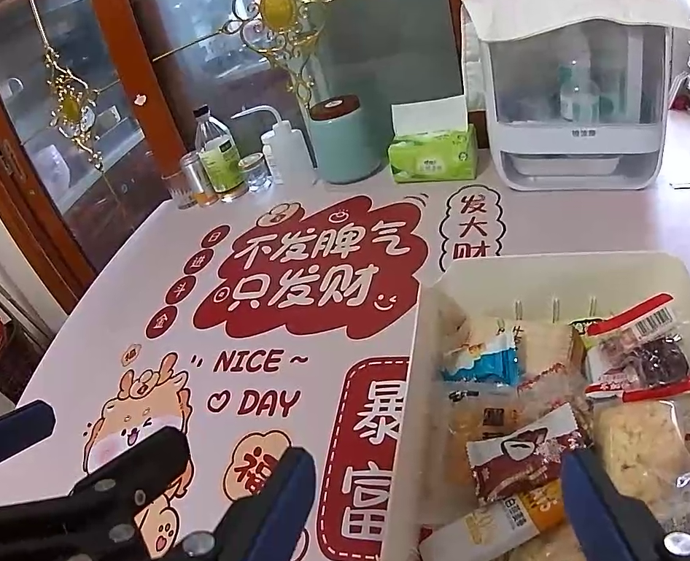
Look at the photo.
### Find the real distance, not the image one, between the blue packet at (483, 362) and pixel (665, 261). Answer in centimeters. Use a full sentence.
The 3D distance between the blue packet at (483, 362) and pixel (665, 261) comes to 19.4 cm.

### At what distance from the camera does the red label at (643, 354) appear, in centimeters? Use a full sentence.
The distance between the lens and the red label at (643, 354) is 26.8 cm.

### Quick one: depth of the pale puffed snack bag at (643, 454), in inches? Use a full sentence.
Relative to the camera, the pale puffed snack bag at (643, 454) sits at a depth of 8.4 in.

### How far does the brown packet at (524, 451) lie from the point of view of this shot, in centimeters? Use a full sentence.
Along the camera's viewing axis, the brown packet at (524, 451) is 26.0 cm out.

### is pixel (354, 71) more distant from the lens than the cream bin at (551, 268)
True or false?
True.

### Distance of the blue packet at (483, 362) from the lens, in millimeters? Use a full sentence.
The camera sees the blue packet at (483, 362) at a depth of 358 mm.

